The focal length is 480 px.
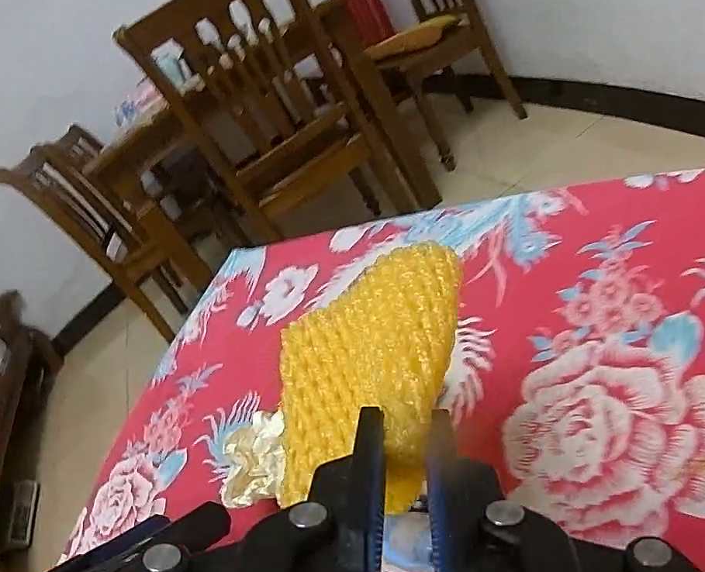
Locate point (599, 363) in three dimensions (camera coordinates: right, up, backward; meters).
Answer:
(0.129, -0.041, -0.224)

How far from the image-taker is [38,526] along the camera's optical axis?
138.6 cm

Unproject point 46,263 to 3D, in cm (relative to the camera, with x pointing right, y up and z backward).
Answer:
(-168.0, 13.5, -221.2)

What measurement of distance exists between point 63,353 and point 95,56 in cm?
161.7

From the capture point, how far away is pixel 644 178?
1.011 ft

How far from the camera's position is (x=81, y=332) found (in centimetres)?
240.3

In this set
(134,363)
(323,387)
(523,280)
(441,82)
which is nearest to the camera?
(323,387)

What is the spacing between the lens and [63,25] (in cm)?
178.6

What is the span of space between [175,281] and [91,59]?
122.5cm

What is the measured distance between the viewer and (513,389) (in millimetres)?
242

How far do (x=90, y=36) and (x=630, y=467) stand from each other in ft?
8.52

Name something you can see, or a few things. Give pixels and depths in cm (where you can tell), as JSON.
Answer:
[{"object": "yellow foam net sleeve", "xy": [370, 361]}, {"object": "red flowered tablecloth", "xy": [641, 330], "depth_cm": 22.3}, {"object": "crumpled gold foil", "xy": [254, 456], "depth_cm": 23.7}]

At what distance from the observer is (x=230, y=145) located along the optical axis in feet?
3.57

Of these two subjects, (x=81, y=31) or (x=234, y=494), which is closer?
(x=234, y=494)

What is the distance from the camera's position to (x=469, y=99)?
201.8 cm

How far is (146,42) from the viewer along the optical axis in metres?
0.81

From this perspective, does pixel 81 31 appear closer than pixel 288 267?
No

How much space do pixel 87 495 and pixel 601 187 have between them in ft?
5.70
